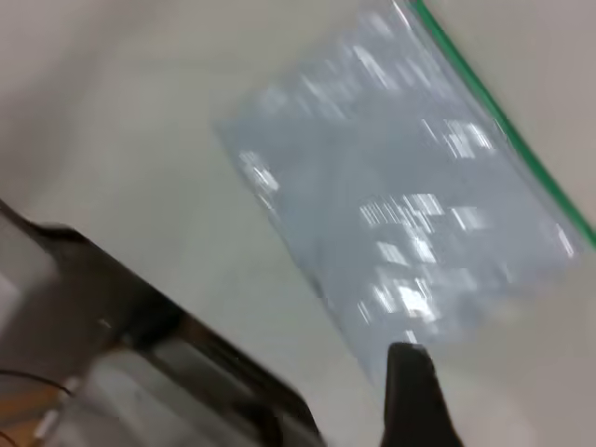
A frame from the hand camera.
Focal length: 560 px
How far into the scene is point [422, 323], counting from the camera, in centimetres? Roughly is fine. 52
Next: depth of point [218, 413] minus depth of point [574, 78]. Give it in centimetres. Roughly is fine. 45
I'd like the distance from the camera to point [453, 225]. Give it in centimetres. Roughly is fine. 52
Estimate the camera's range to point [560, 346]. Give it in centimetres. Roughly is fine. 49
